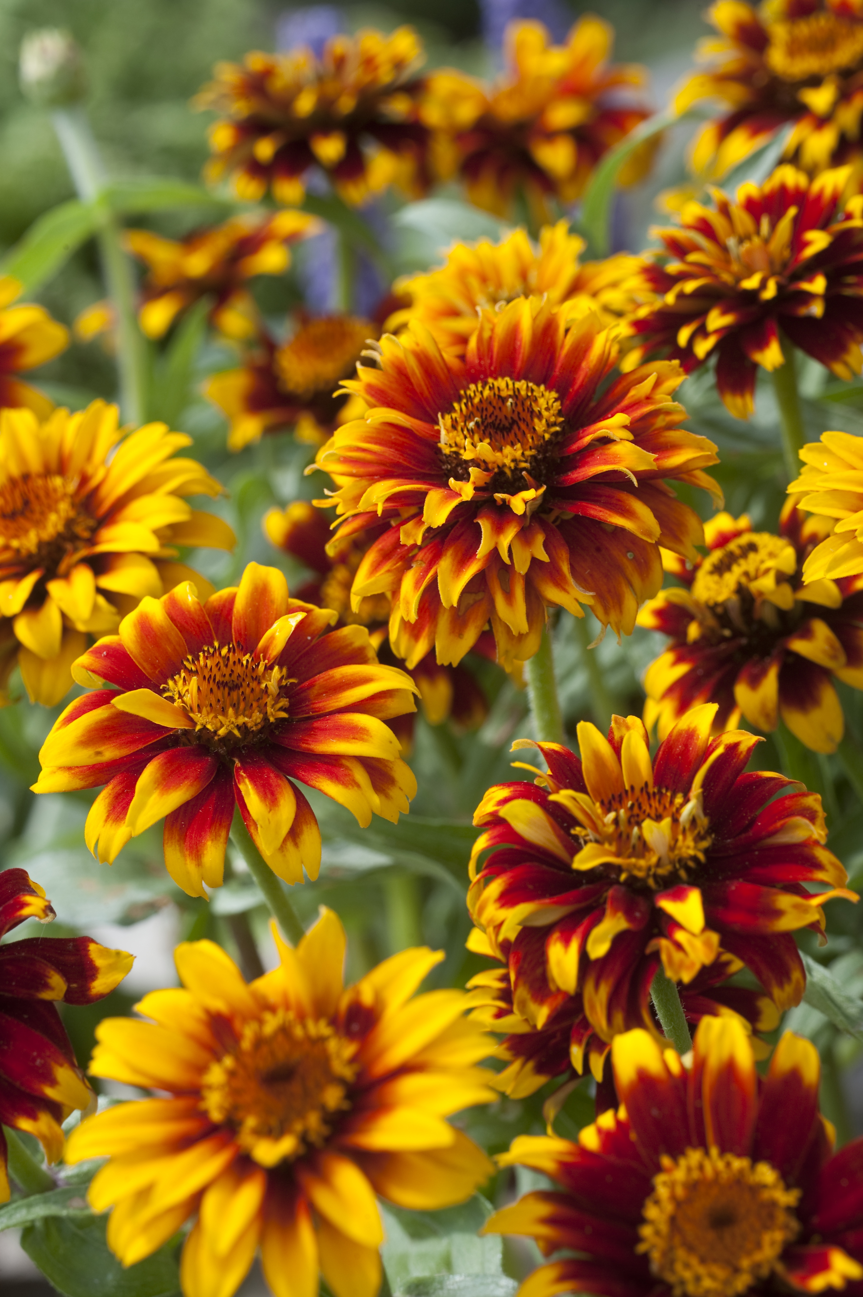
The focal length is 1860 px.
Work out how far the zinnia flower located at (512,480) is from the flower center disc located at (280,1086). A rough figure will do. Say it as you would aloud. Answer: Eighty-three millimetres.
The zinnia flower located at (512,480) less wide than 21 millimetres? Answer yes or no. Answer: No.
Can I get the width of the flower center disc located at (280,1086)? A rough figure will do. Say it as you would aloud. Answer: Fifteen millimetres.
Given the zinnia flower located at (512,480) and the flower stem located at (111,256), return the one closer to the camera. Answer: The zinnia flower.
